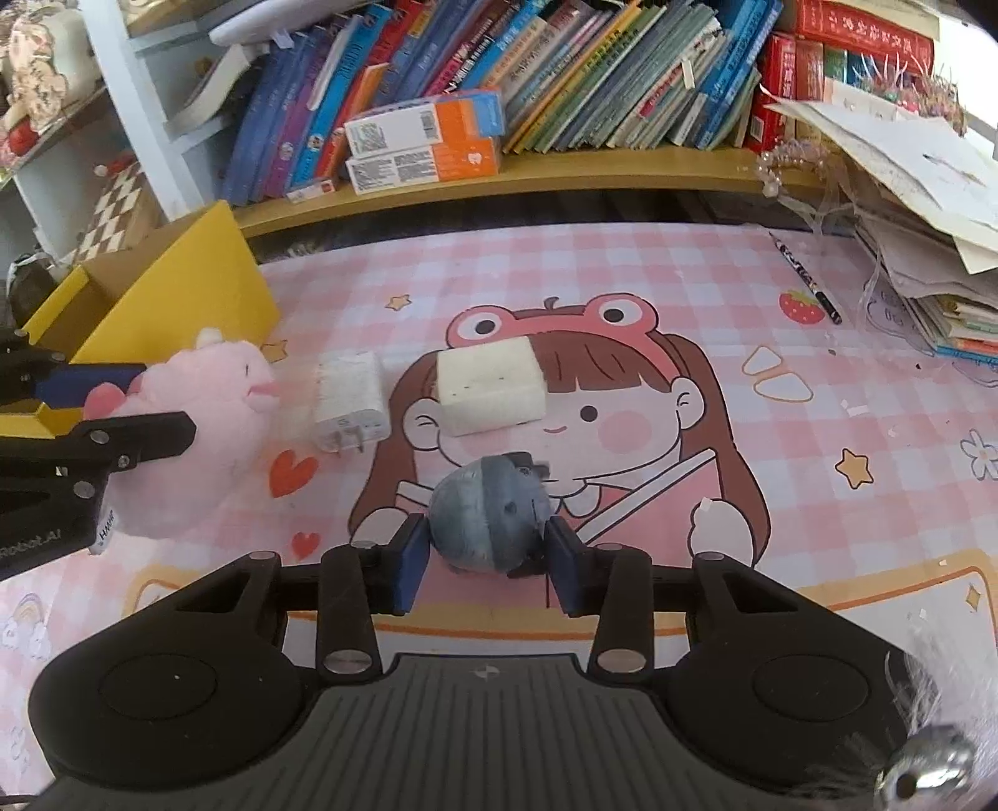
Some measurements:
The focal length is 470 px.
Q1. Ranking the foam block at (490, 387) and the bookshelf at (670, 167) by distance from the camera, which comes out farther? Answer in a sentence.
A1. Of the foam block at (490, 387) and the bookshelf at (670, 167), the more remote from the camera is the bookshelf.

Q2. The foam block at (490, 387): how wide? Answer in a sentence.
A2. To grasp the foam block at (490, 387), the gripper must open about 5.4 cm.

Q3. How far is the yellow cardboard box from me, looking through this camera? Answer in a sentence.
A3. The distance between the lens and the yellow cardboard box is 22.2 cm.

